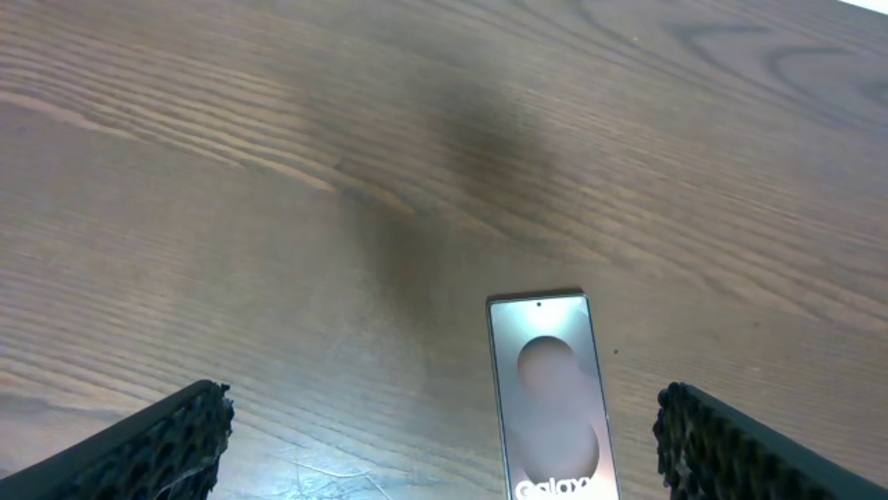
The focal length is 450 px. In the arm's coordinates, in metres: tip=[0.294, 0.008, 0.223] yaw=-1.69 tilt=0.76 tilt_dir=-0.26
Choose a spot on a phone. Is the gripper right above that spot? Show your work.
Phone: pixel (547, 375)
Where the gripper would land: (402, 395)
Offset right in the picture ~ 0.102 m
Offset up in the picture ~ 0.013 m
Picture right, in the arm's axes = (cos(yaw), sin(yaw)) = (cos(-1.69), sin(-1.69)) = (-0.119, -0.993)
Picture up, in the arm's axes = (-sin(yaw), cos(yaw)) = (0.993, -0.119)
Move = offset right * picture right + offset up * picture up = 0.102 * (-0.119, -0.993) + 0.013 * (0.993, -0.119) = (0.001, -0.103) m
Goal = tip + move = (0.294, 0.008) + (0.001, -0.103) = (0.295, -0.095) m
Distance to move = sqrt(0.001**2 + (-0.103)**2) = 0.103 m
Lined up (within 0.02 m)? 0.103 >= 0.02, so no
